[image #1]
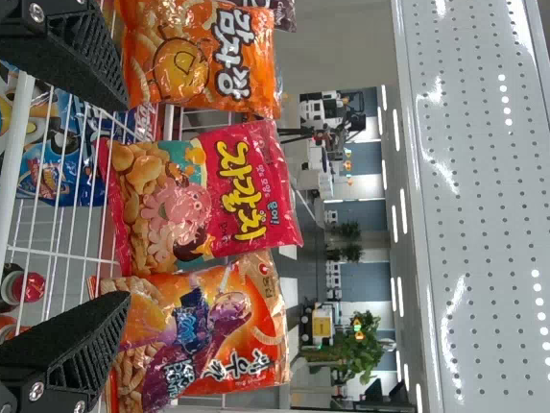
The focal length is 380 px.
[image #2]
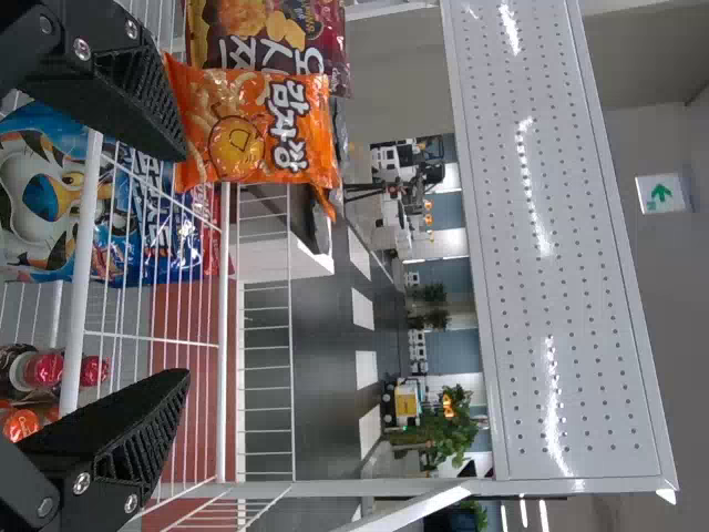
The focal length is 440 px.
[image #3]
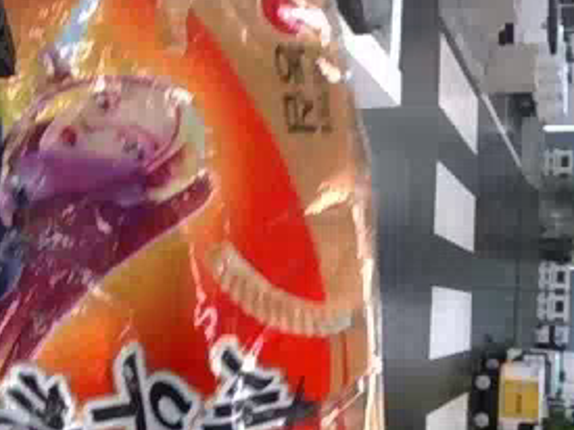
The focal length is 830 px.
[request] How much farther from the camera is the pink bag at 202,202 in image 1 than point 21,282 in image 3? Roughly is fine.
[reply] 241 mm
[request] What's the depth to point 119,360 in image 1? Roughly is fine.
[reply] approx. 398 mm
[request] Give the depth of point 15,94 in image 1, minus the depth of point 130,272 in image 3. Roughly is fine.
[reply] 92 mm
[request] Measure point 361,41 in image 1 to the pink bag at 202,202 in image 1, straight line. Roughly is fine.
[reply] approx. 1861 mm
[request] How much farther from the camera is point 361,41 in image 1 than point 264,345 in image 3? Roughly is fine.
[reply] 1770 mm
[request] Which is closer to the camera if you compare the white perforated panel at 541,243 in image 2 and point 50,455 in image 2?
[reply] point 50,455 in image 2
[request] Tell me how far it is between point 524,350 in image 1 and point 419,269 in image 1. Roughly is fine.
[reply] approx. 140 mm
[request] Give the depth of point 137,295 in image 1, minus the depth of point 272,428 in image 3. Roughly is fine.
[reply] 174 mm
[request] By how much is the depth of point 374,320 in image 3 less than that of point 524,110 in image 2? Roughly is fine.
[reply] 346 mm
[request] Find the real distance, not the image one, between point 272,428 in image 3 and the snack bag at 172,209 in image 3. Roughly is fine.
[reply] approx. 69 mm
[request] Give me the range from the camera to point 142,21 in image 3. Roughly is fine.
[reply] approx. 220 mm
